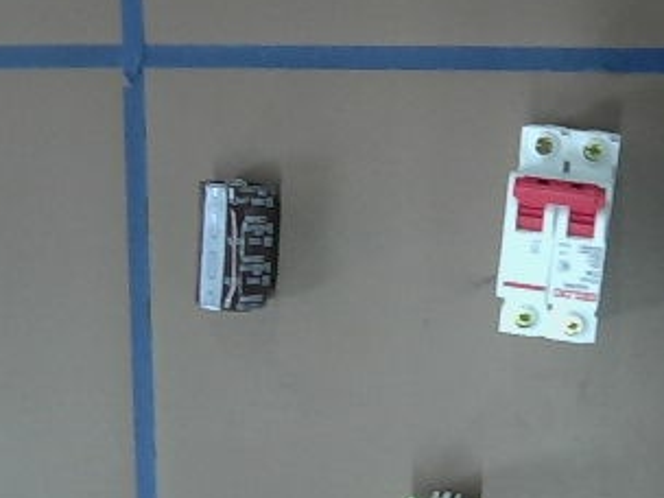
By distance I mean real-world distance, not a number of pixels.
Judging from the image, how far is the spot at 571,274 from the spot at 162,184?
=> My estimate is 7.6 inches.
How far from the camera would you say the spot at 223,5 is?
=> Depth: 17.1 inches.
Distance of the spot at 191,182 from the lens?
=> Around 17.6 inches.
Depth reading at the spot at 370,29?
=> Its depth is about 16.5 inches.
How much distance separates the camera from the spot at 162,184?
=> Roughly 17.7 inches.
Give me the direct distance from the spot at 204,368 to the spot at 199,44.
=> Approximately 5.5 inches.
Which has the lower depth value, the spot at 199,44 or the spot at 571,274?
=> the spot at 571,274
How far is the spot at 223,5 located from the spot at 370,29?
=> Close to 2.5 inches.
